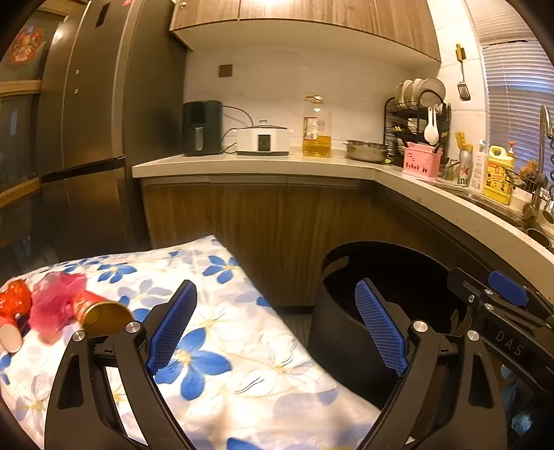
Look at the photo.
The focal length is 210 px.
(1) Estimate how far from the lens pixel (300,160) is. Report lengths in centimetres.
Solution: Around 79 centimetres.
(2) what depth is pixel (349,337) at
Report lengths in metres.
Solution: Around 0.19 metres.
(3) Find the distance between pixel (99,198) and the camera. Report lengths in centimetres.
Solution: Around 65 centimetres.
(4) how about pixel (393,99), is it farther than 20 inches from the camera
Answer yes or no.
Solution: Yes.
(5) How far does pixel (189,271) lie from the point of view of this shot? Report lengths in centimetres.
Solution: Around 39 centimetres.
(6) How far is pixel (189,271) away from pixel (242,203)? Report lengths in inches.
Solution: Around 18 inches.
